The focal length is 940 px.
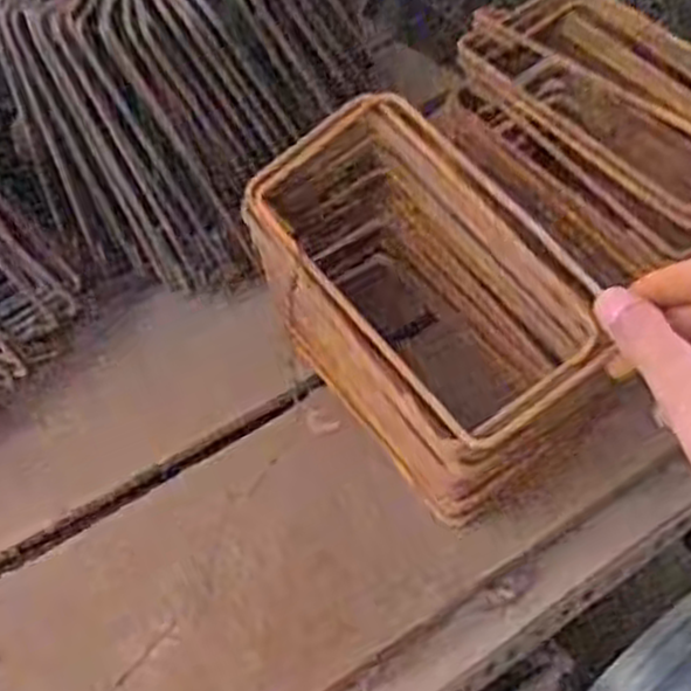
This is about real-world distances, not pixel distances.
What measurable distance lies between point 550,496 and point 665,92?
253mm

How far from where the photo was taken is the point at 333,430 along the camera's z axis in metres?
0.585

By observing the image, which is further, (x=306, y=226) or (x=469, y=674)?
(x=306, y=226)

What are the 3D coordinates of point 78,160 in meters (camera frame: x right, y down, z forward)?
(-0.172, -0.119, 0.607)

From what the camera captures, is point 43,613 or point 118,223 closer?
point 43,613

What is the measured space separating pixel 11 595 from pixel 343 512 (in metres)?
0.199

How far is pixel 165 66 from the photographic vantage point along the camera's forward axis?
0.568 metres

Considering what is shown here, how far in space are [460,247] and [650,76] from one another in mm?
161

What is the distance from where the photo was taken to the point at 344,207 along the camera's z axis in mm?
583

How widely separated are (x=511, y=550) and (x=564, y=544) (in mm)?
34

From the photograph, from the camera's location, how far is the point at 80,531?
0.564 meters

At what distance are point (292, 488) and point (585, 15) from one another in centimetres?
34.4

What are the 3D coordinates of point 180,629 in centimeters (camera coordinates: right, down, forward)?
(-8.9, 15.3, 50.0)

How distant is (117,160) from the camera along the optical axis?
596mm

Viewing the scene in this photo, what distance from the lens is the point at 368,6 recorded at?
122.2 centimetres

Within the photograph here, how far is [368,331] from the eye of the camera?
46.1 cm

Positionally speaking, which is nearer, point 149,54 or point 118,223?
point 149,54

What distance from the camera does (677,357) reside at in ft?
1.261

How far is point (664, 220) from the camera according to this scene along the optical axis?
0.502 metres

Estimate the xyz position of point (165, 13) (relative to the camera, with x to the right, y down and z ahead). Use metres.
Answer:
(-0.105, -0.193, 0.550)

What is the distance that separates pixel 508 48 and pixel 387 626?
1.133 feet
